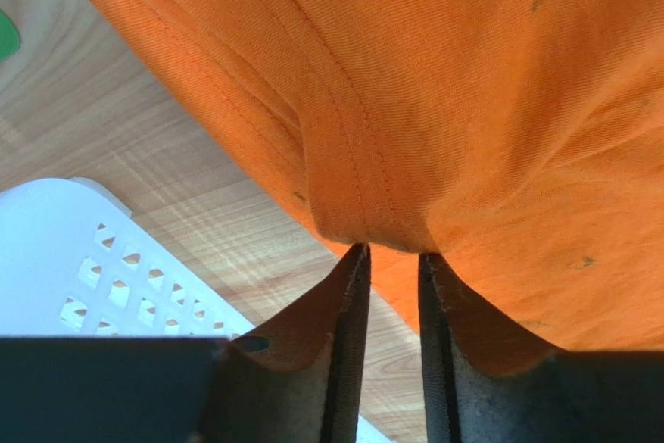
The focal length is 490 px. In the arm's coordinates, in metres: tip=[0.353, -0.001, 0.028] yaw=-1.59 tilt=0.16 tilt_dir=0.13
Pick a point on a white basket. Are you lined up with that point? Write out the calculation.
White basket: pixel (34, 264)
Spot straight below the gripper: (393, 251)
Gap right in the picture ~ -0.089 m
Gap up in the picture ~ 0.017 m (measured in the arm's xy plane; from this camera angle, the point appears below the landing spot)
Picture right, in the arm's axes = (cos(yaw), sin(yaw)) = (cos(-1.59), sin(-1.59)) = (-0.019, -1.000)
Picture up, in the arm's axes = (-sin(yaw), cos(yaw)) = (1.000, -0.019)
Move = gap right * picture right + gap up * picture up = -0.089 * (-0.019, -1.000) + 0.017 * (1.000, -0.019) = (0.019, 0.089) m
Target = tip + move = (0.353, -0.001) + (0.019, 0.089) = (0.372, 0.088) m
Distance to move = sqrt(0.019**2 + 0.089**2) = 0.091 m
Lined up (within 0.02 m)? 0.091 >= 0.02, so no
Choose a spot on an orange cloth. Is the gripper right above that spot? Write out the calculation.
Orange cloth: pixel (542, 94)
Spot straight below the gripper: (393, 251)
Gap right in the picture ~ 0.038 m
Gap up in the picture ~ 0.048 m
Picture right, in the arm's axes = (cos(yaw), sin(yaw)) = (cos(-1.59), sin(-1.59)) = (-0.019, -1.000)
Picture up, in the arm's axes = (-sin(yaw), cos(yaw)) = (1.000, -0.019)
Move = gap right * picture right + gap up * picture up = 0.038 * (-0.019, -1.000) + 0.048 * (1.000, -0.019) = (0.047, -0.039) m
Target = tip + move = (0.353, -0.001) + (0.047, -0.039) = (0.400, -0.040) m
Distance to move = sqrt(0.047**2 + (-0.039)**2) = 0.061 m
Lined up (within 0.02 m)? 0.061 >= 0.02, so no
